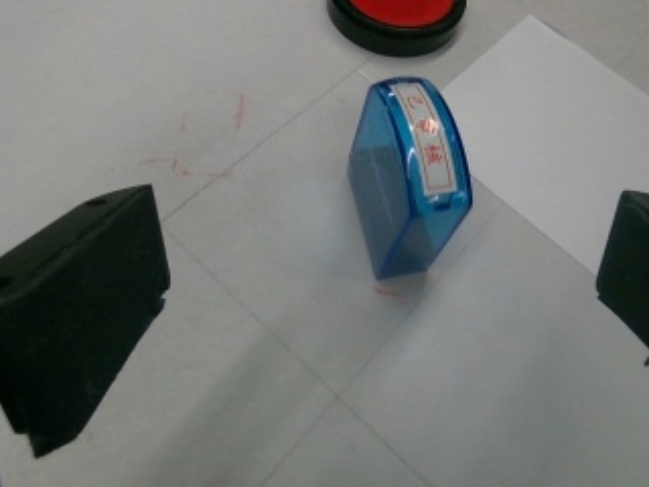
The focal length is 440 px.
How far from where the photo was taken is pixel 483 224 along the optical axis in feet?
0.582

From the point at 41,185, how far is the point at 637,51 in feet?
0.949

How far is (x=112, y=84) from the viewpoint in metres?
0.195

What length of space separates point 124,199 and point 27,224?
11.5 cm

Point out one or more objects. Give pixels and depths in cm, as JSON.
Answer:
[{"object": "blue stamp", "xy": [410, 181], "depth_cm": 12.1}]

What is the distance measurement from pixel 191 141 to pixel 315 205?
59 mm

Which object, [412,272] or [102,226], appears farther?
[412,272]

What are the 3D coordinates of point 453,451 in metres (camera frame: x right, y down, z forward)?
(0.043, 0.069, 0.144)

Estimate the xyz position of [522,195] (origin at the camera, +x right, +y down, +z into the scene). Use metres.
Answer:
(0.085, -0.020, 0.183)

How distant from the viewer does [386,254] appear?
5.82 inches

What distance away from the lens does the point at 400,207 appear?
12.8 cm

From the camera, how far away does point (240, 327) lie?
0.513 feet

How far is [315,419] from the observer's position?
146 mm

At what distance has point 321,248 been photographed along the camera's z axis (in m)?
0.170

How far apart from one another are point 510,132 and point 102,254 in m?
0.181

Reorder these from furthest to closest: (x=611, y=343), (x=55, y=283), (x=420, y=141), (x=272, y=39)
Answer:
(x=272, y=39), (x=611, y=343), (x=420, y=141), (x=55, y=283)

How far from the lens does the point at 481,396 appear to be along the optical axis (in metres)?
0.151

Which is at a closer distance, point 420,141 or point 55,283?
point 55,283
